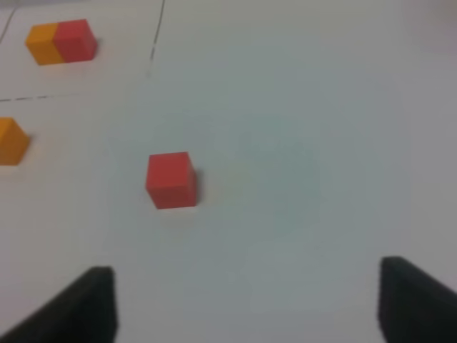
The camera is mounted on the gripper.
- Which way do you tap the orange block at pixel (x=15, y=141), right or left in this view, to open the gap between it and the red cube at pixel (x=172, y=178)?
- left
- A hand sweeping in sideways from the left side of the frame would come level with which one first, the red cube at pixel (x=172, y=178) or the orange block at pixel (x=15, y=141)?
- the orange block
